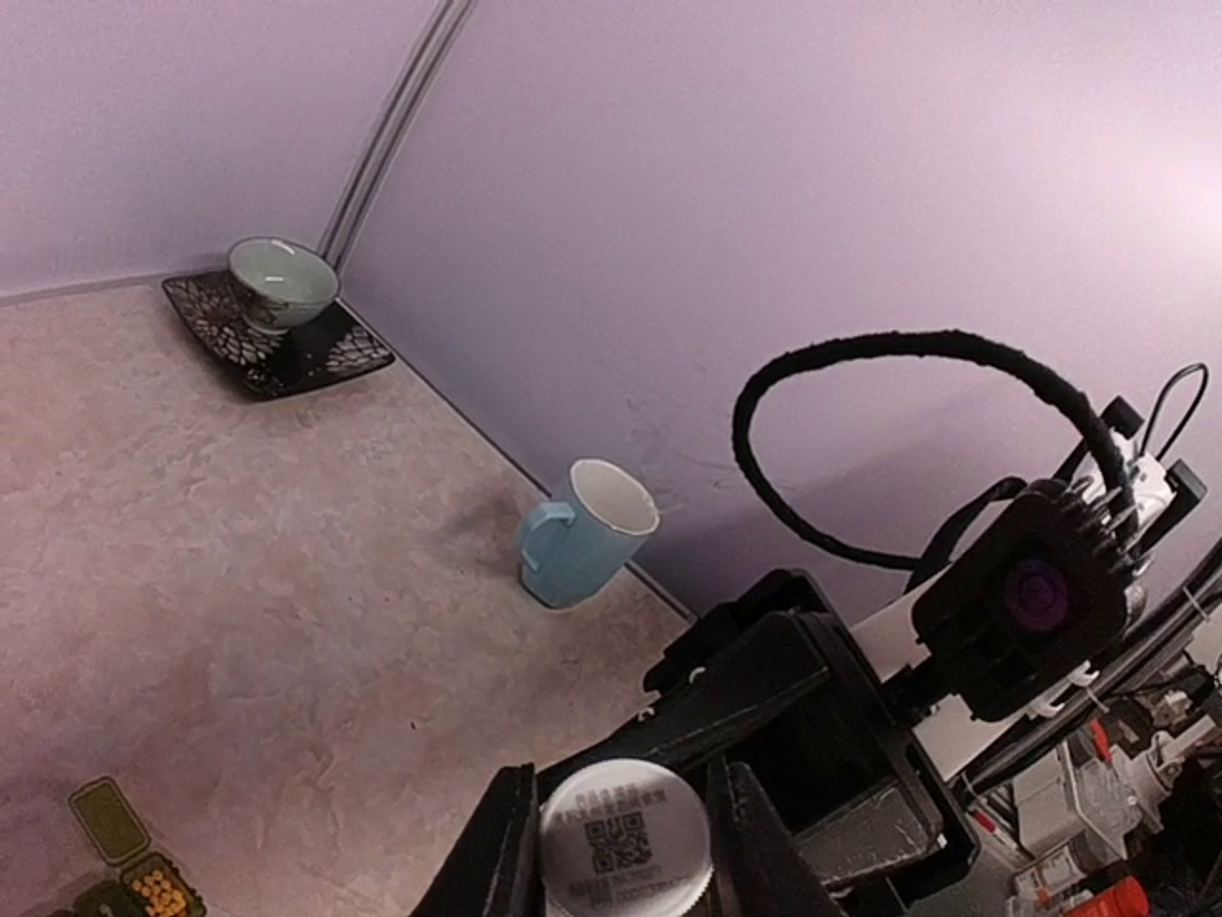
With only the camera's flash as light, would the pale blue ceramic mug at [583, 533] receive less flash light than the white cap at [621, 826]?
yes
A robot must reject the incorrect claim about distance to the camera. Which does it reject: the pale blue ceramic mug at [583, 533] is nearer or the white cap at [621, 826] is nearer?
the pale blue ceramic mug is nearer
